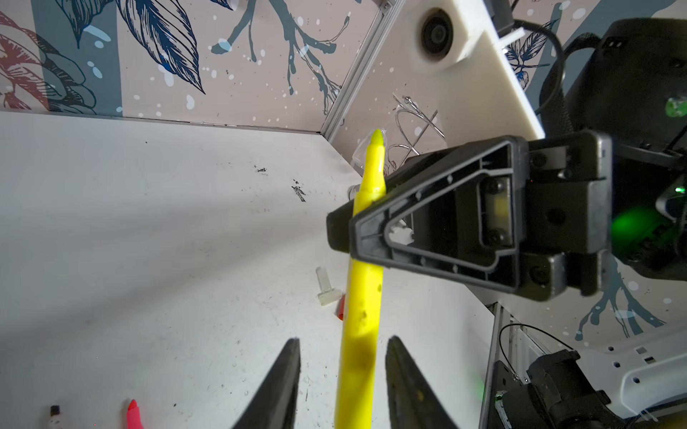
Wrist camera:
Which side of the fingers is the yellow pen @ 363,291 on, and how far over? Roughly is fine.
Right 8mm
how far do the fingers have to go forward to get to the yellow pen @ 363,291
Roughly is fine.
About 8mm
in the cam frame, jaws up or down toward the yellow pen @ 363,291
Up
